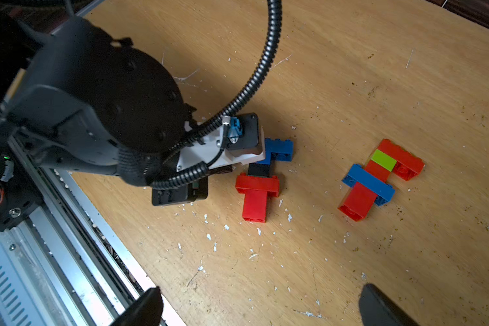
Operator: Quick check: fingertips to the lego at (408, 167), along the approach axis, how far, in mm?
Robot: Roughly 217 mm.
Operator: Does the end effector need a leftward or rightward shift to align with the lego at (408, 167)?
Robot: It's right for the lego at (408, 167).
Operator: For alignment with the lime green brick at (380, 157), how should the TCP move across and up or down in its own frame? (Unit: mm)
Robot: It's 176 mm to the right and 33 mm down in the gripper's frame.
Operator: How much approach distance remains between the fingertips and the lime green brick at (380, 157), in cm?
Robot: 23 cm.
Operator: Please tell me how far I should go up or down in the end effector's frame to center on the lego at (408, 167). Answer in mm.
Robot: The up/down move of the end effector in its own frame that lines it up with the lego at (408, 167) is 43 mm down.
